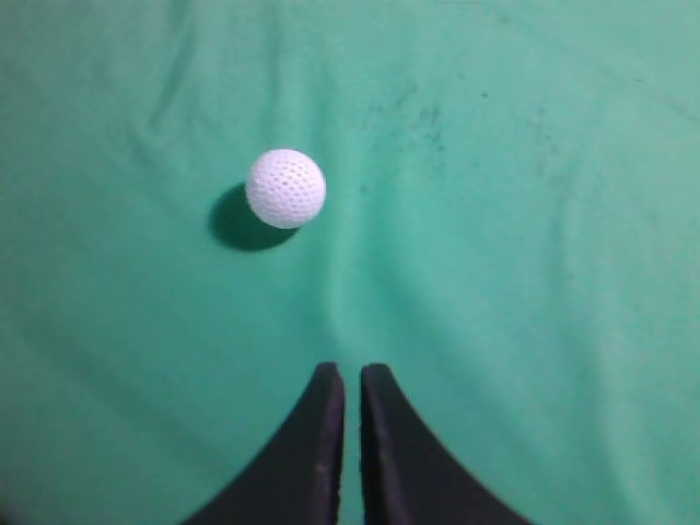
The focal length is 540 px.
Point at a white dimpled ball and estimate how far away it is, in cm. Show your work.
Position in the image: (286, 186)
Edges: (246, 188), (325, 188)
Size in pixels = 325 - 246 = 79 px
True size: about 3.8 cm
Depth = focal length * true size / size in pixels = 540 * 3.8 / 79 = 26.0 cm
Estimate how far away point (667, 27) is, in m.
0.34
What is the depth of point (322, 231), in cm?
29.8
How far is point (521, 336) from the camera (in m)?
0.28
